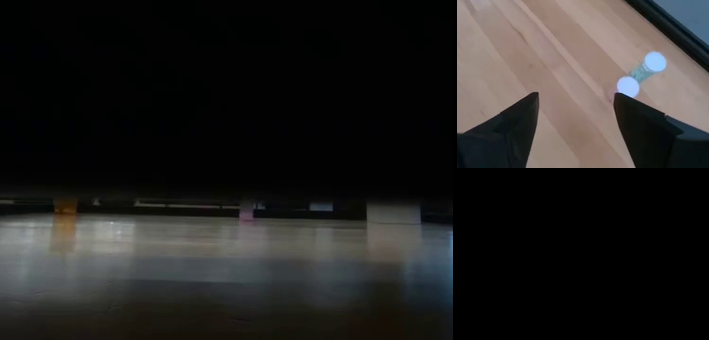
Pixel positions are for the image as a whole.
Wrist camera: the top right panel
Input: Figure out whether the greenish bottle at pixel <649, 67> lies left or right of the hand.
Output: right
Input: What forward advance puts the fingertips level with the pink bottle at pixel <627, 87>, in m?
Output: 0.087
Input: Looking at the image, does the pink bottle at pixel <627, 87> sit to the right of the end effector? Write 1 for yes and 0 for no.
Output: 1
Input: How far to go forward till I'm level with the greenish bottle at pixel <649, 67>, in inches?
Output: 4.1
